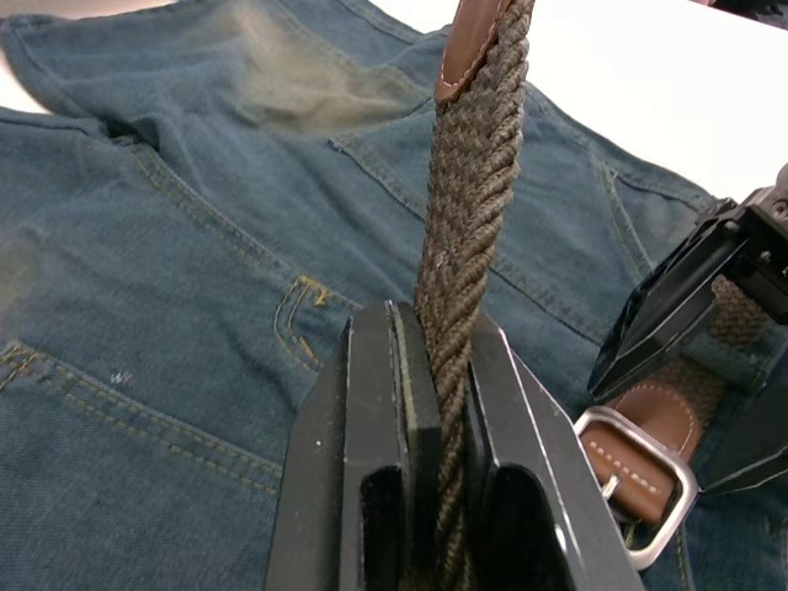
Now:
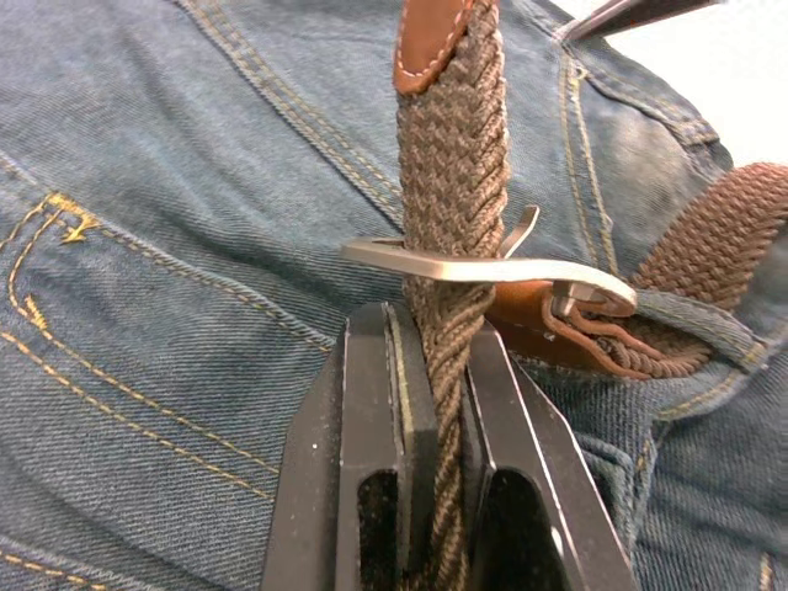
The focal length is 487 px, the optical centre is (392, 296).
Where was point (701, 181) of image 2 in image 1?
hidden
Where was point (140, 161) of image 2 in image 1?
[351, 258]
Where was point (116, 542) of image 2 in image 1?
hidden
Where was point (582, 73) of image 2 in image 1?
[615, 173]
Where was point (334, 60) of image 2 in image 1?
hidden
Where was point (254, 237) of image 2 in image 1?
hidden
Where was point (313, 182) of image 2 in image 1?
hidden
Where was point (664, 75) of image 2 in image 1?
[676, 167]
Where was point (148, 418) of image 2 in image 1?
hidden
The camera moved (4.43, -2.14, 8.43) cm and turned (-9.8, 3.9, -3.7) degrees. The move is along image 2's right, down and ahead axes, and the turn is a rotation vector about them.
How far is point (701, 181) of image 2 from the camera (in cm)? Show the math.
Same point in image 1: hidden, so can't triangulate
Depth by eye ≈ 19.5 cm
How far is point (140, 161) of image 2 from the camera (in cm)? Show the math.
Same point in image 1: (351, 258)
Lens distortion: small
Without the rotation = (351, 258) rotated by (9.8, -3.9, 3.7) degrees = (321, 168)
Parallax in x = 321 - 140 = 181 px
Pixels from centre = 321 - 392 = -71 px
Depth = (focal length · move right - pixels from centre · move ahead) / parallax = (487 · 4.43 - (-71) · 8.43) / 181 = (2157.41 - (-598.53)) / 181 = 2755.94 / 181 = 15.2 cm
